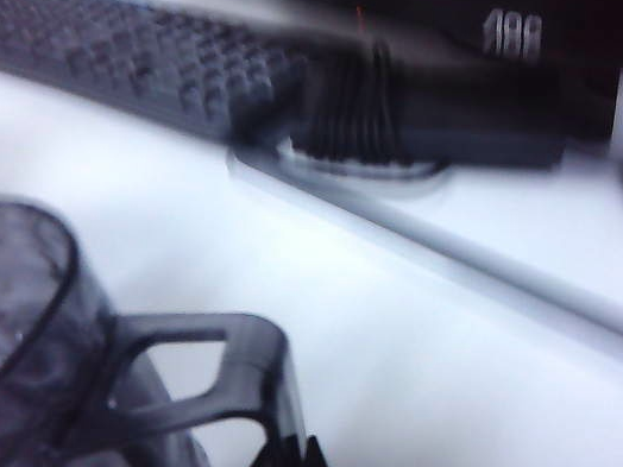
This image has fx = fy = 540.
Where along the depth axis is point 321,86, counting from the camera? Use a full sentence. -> Seen from the camera, point 321,86 lies at a depth of 30.9 centimetres.
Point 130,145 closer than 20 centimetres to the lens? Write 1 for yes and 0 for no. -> 0
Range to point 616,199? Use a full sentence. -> Point 616,199 sits 26.6 centimetres from the camera.
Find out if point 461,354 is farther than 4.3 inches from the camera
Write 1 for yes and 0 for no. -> 1
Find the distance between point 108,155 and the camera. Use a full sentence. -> In this image, the depth of point 108,155 is roughly 33.2 centimetres.
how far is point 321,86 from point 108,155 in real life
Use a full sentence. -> The 3D distance between point 108,155 and point 321,86 comes to 13.4 centimetres.
